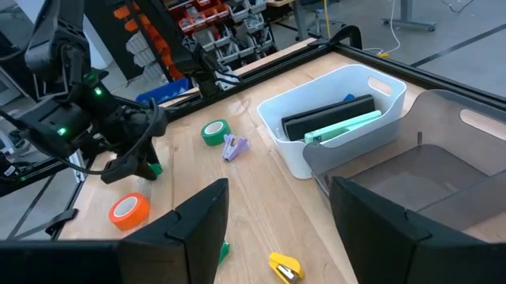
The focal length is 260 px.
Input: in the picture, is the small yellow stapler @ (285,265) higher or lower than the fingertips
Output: lower
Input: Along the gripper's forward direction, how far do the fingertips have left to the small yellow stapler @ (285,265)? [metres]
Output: 0.113 m
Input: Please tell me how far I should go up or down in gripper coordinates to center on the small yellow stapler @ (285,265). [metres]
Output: down: 0.162 m
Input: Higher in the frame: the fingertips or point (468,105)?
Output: point (468,105)
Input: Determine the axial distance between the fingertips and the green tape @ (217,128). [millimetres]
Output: 416 mm
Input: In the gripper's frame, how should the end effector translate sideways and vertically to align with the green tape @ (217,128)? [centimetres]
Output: left: 8.9 cm, then down: 10.4 cm
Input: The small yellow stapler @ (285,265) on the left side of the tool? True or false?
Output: false
